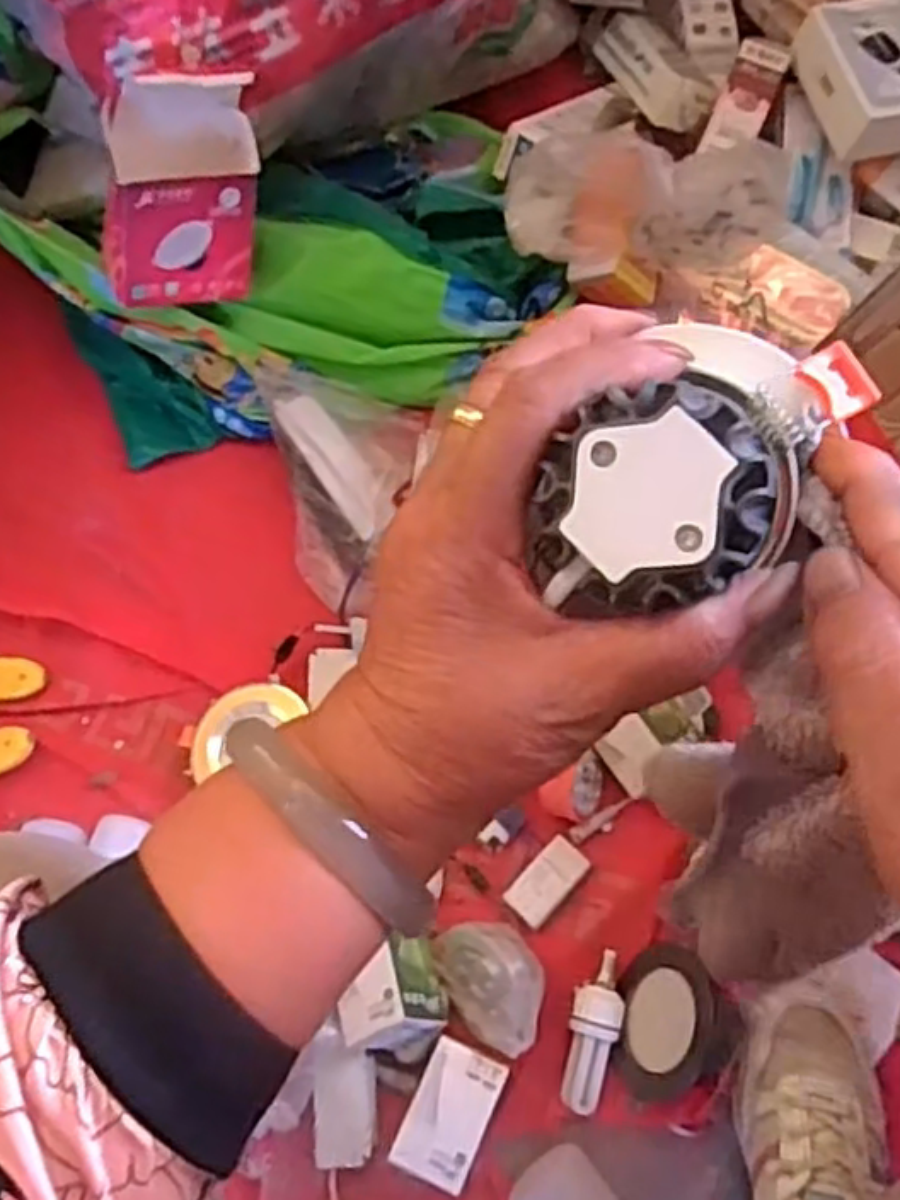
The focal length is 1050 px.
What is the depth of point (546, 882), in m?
0.745
